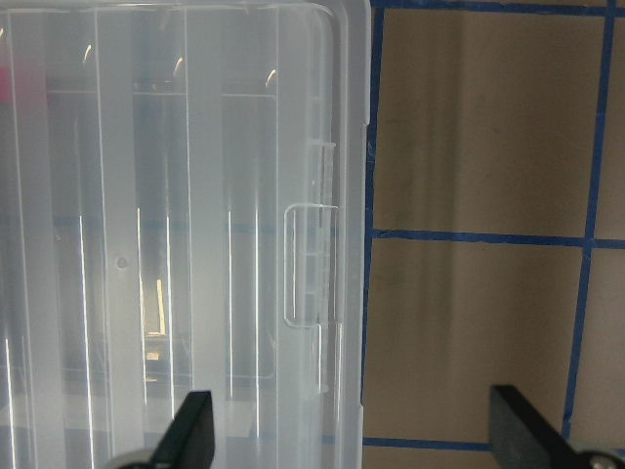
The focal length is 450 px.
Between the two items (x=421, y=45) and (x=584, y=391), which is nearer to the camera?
(x=421, y=45)

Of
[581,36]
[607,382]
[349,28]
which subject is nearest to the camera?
[349,28]

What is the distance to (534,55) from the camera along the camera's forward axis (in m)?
0.467

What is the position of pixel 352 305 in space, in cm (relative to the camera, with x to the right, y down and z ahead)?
(2.8, 5.2, 33.4)

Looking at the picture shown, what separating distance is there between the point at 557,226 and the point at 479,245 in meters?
0.084

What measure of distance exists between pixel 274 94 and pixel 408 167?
6.86 inches

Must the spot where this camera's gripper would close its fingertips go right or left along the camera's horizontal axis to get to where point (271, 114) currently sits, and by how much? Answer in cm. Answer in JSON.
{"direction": "left", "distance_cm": 4.8}

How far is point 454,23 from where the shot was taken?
1.526ft

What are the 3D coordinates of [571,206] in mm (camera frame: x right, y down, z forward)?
(274, -30, 483)

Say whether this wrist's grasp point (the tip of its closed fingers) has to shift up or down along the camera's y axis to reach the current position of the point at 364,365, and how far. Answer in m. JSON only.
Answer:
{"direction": "down", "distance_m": 0.088}

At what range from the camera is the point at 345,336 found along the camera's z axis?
33.7cm

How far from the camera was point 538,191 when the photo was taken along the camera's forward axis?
0.482 meters

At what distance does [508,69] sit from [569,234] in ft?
0.609

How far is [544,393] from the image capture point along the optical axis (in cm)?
50.6

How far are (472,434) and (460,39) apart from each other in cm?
43.0

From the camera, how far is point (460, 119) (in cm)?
47.6

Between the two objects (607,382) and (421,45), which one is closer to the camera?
(421,45)

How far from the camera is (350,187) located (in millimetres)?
326

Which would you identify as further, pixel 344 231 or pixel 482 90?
pixel 482 90

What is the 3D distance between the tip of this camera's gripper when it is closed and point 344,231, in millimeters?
180

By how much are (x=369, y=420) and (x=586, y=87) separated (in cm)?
42.6

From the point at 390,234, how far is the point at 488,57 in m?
0.209

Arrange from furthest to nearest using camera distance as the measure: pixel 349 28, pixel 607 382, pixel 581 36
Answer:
pixel 607 382 > pixel 581 36 > pixel 349 28

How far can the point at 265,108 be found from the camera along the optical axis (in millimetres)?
384

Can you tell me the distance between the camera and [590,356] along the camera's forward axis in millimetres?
500

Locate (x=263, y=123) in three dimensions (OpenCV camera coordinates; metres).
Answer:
(-0.044, -0.095, 0.389)

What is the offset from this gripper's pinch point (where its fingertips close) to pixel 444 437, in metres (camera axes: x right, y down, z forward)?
(0.136, 0.172, 0.353)
